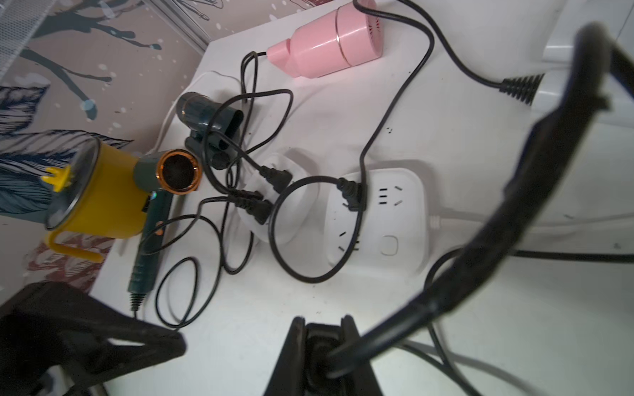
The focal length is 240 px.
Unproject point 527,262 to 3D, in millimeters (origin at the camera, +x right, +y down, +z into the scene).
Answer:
(163, 47, 183)

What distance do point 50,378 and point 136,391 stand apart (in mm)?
290

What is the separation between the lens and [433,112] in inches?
10.21

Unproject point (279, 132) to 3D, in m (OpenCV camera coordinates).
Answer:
(-0.059, -0.097, 0.381)

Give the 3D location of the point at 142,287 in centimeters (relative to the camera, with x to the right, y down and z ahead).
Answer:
(-28.7, 13.7, 40.6)

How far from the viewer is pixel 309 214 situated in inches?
11.92

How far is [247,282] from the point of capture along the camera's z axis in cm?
32.2

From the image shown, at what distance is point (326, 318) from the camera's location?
252mm

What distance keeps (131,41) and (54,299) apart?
0.665 metres

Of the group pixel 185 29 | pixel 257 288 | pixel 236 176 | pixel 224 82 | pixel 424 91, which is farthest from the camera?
pixel 185 29

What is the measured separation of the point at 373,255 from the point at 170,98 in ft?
2.309

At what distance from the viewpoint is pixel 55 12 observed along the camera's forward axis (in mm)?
480

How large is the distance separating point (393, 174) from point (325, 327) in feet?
0.560

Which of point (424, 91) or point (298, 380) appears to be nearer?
point (298, 380)

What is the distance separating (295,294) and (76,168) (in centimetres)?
46.5

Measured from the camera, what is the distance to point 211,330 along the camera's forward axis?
32.7cm

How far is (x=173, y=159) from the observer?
42.9 centimetres

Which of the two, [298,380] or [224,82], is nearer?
[298,380]

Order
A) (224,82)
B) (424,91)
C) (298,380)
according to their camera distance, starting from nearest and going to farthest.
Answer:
(298,380), (424,91), (224,82)

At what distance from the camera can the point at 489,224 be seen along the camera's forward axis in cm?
4.6

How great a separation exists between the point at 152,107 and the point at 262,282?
1.914 ft

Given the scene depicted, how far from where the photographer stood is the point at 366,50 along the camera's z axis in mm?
296
